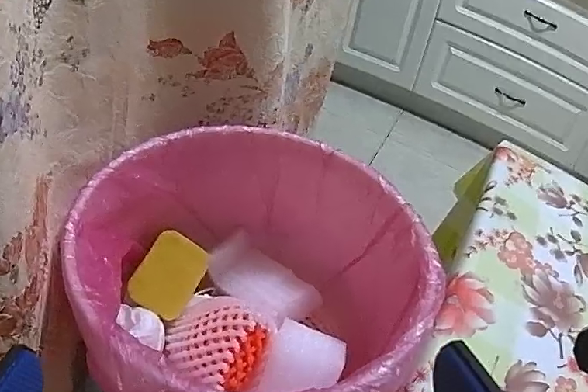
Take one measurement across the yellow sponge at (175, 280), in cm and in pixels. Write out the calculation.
True size ≈ 5.2 cm
Edge pixels: (142, 258), (193, 293)
Apparent size = √((193 − 142)² + (293 − 258)²) = 62 px
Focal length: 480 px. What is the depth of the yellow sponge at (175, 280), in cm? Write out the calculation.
Distance from the camera = focal length × true size / apparent size = 480 × 5.2 / 62 = 40.3 cm
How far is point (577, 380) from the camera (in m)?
0.314
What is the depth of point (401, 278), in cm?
32.2
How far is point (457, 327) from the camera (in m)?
0.350
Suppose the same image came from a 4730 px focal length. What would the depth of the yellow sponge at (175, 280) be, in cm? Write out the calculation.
Distance from the camera = focal length × true size / apparent size = 4730 × 5.2 / 62 = 396.7 cm
